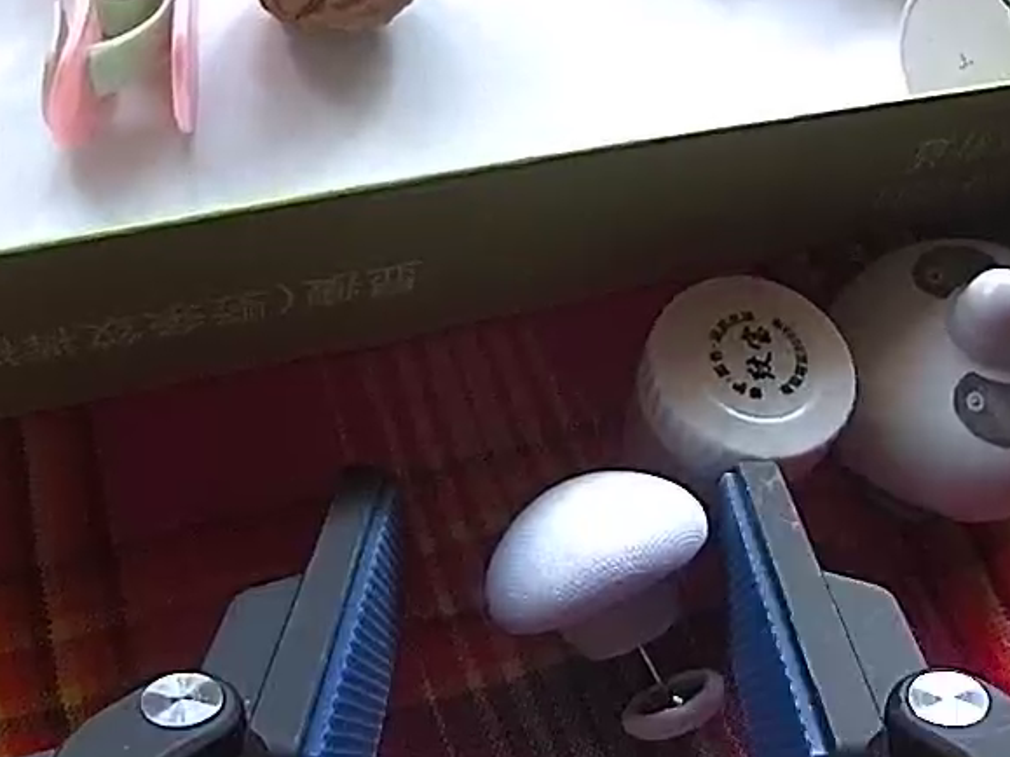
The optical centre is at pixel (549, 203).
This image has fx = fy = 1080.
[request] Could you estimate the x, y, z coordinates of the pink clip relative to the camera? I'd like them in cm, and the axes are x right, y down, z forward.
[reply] (-6.9, -3.1, 15.6)
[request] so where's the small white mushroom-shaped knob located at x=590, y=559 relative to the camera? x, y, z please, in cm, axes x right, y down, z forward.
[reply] (0.3, 3.4, 10.5)
